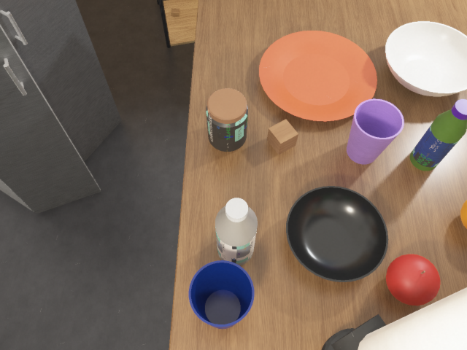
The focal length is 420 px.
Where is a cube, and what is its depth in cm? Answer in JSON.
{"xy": [282, 136], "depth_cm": 76.8}
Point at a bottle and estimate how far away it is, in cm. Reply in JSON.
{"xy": [236, 232], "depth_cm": 58.1}
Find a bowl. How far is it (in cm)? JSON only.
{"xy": [428, 58], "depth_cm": 90.4}
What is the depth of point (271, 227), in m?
0.727
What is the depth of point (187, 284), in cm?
68.0
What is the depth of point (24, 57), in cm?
122.9
